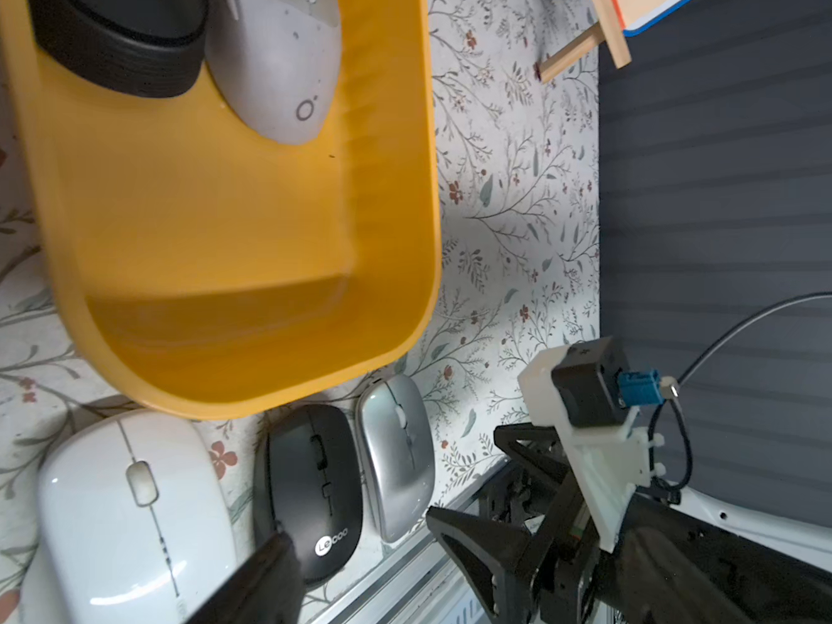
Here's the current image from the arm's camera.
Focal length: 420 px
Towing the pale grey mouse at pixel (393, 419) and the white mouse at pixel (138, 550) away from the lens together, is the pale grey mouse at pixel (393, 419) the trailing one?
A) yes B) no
B)
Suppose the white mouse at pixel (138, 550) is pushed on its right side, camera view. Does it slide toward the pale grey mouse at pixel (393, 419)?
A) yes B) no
B)
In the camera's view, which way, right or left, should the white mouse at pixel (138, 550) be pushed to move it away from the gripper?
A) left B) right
A)
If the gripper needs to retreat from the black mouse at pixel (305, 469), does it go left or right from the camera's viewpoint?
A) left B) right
B)
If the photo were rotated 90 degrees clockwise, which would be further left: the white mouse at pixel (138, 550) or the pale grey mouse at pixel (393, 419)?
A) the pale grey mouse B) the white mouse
B)
